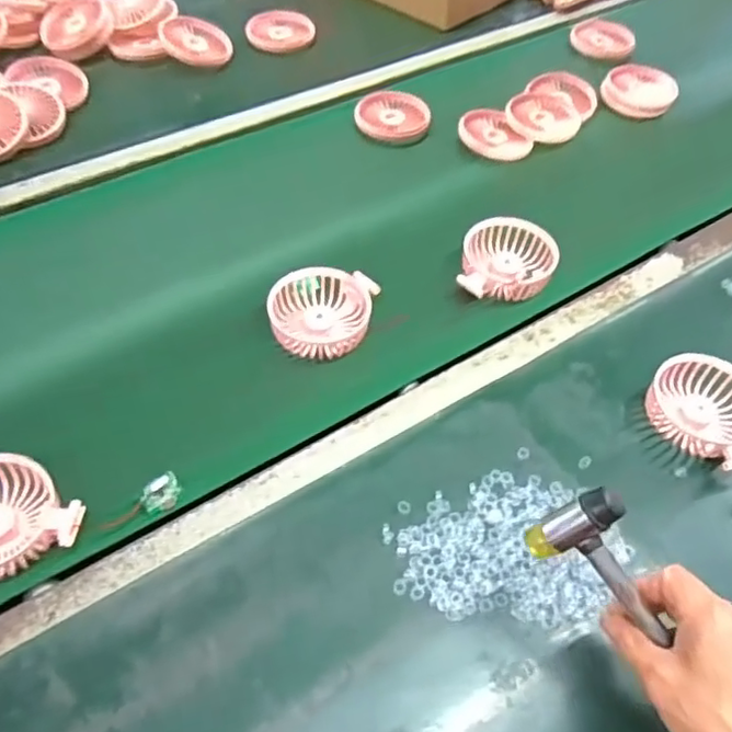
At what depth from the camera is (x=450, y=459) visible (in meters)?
0.512

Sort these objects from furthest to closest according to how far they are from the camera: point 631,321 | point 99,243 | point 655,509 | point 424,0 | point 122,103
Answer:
point 424,0, point 122,103, point 99,243, point 631,321, point 655,509

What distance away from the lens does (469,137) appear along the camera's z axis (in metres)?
0.802

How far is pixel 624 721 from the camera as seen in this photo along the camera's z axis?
15.71 inches

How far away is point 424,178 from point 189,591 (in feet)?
1.880

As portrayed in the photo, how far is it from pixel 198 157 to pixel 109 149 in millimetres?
95

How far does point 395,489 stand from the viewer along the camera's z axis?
493 millimetres

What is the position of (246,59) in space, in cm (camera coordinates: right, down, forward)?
(-15.0, -37.5, 88.7)

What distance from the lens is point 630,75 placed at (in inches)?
34.50

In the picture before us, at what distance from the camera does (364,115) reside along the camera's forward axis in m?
0.818

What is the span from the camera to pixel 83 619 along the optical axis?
0.408 meters

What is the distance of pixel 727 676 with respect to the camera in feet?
1.031

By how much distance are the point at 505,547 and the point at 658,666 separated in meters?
0.142

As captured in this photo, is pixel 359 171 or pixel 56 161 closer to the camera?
pixel 56 161

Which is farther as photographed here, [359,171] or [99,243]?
[359,171]

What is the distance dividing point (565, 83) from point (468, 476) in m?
0.585

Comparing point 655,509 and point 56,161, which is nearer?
point 655,509

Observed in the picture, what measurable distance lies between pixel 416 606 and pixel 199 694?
15.2 cm

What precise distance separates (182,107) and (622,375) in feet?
1.911

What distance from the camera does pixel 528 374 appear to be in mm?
567

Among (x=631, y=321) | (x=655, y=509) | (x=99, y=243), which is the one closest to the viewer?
(x=655, y=509)

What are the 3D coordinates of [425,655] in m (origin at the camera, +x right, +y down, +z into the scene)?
(0.040, 0.194, 0.415)

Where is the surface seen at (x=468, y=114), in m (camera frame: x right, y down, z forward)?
(0.121, -0.286, 0.814)
